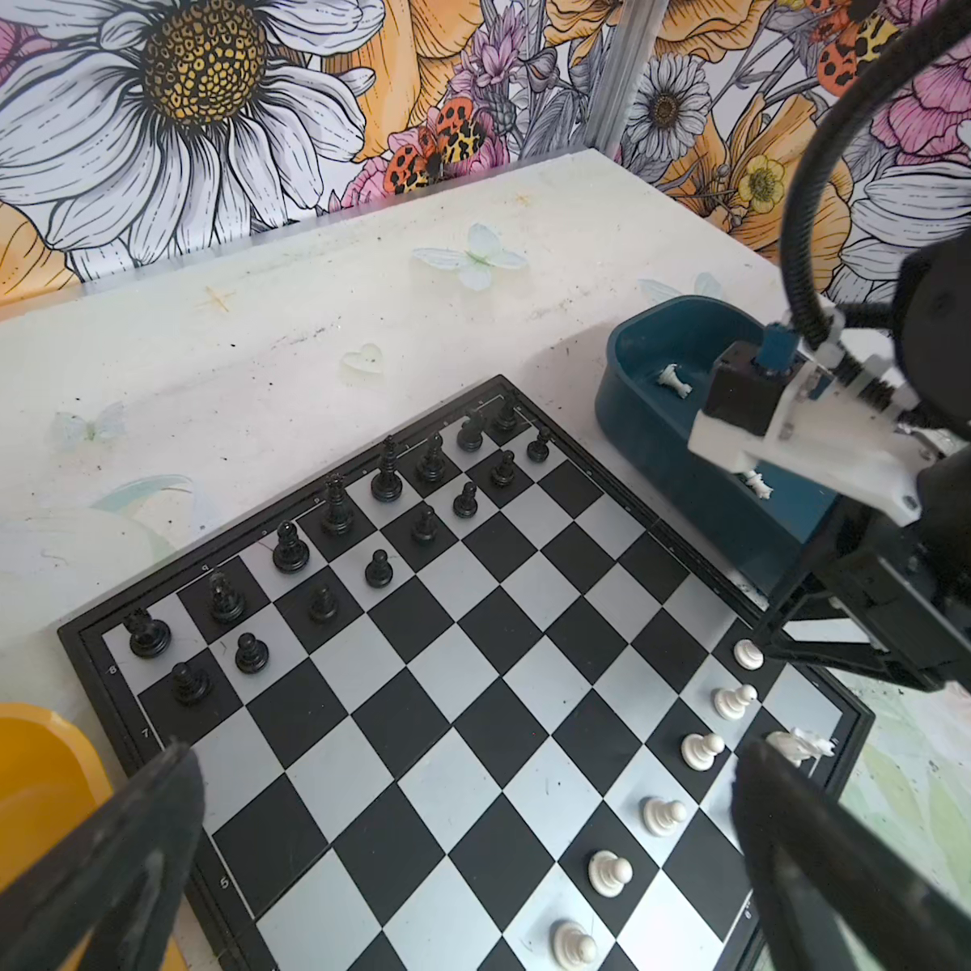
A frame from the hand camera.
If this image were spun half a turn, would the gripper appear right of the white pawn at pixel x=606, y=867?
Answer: Yes
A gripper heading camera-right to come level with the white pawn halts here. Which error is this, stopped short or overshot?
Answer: Stopped short
